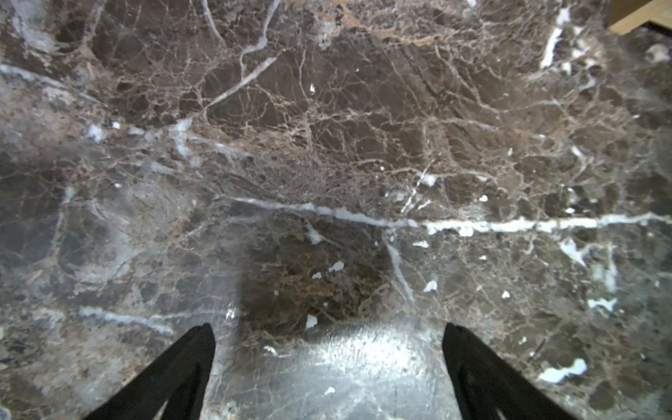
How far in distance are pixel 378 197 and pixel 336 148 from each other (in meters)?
0.035

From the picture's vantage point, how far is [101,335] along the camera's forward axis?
120mm

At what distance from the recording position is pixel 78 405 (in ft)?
0.388

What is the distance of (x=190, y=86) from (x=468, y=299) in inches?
7.45

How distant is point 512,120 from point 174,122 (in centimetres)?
19.2

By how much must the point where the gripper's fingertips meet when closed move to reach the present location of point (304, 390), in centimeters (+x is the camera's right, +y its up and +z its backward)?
(-1.4, -4.3, -3.1)

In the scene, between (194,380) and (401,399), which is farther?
(401,399)

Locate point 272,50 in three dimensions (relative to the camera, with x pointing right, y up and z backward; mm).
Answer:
(-32, 79, -131)

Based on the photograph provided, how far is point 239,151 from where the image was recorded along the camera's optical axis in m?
0.128

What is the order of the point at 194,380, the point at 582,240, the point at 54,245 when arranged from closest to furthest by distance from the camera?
the point at 194,380 < the point at 54,245 < the point at 582,240

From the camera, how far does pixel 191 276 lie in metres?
0.124

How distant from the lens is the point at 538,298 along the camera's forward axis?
137mm

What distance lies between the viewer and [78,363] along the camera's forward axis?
119 mm

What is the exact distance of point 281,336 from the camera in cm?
12.6

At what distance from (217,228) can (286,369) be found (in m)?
0.080

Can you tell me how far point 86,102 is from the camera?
0.403 feet

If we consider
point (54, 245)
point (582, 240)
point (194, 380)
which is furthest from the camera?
point (582, 240)

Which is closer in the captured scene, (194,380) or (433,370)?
(194,380)

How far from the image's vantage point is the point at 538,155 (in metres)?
0.140

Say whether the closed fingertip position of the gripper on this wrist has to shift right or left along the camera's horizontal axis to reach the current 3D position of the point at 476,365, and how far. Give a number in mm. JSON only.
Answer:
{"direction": "right", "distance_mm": 48}

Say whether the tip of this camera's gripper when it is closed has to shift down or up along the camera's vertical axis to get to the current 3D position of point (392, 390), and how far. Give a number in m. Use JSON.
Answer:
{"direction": "down", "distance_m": 0.045}

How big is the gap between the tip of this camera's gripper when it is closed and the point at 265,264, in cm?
5.1

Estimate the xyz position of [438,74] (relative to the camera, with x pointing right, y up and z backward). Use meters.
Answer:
(0.063, 0.071, -0.137)

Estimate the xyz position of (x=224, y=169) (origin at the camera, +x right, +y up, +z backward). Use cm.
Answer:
(-5.7, 1.8, -12.7)

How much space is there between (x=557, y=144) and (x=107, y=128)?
254 mm

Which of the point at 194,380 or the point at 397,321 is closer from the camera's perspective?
the point at 194,380

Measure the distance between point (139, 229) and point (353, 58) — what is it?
0.145 m
